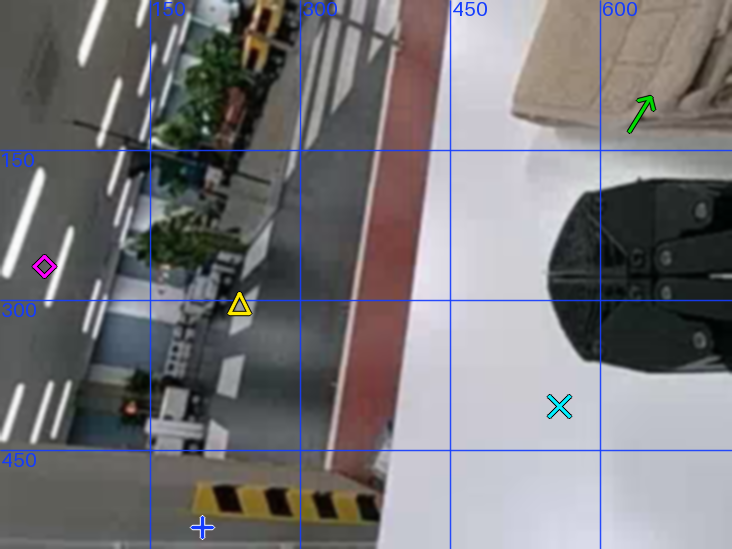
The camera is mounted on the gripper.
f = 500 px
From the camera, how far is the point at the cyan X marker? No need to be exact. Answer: 31 cm
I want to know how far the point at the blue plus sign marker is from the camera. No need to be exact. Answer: 174 cm
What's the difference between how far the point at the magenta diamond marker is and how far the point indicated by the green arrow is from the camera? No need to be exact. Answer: 626 cm
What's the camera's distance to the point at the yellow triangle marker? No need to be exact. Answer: 793 cm
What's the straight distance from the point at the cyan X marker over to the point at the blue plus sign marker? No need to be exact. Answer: 178 cm
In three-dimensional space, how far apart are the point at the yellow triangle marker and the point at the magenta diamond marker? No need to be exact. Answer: 263 cm
